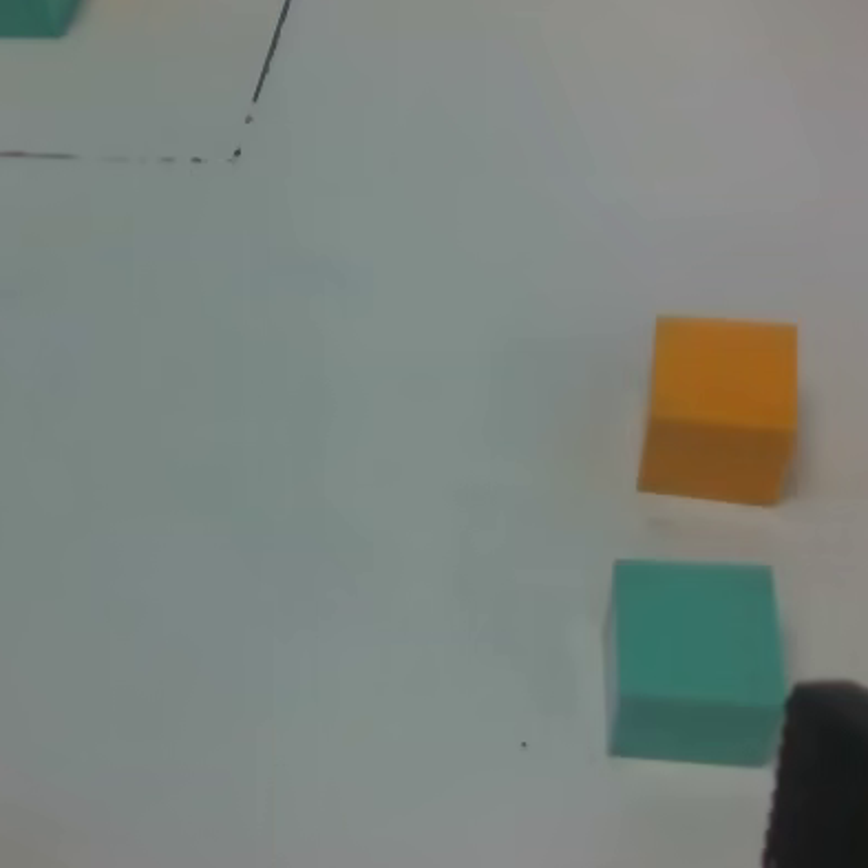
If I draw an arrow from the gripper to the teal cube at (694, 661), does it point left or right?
right

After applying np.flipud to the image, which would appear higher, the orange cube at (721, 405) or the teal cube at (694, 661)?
the teal cube

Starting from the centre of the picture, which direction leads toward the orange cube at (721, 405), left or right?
right

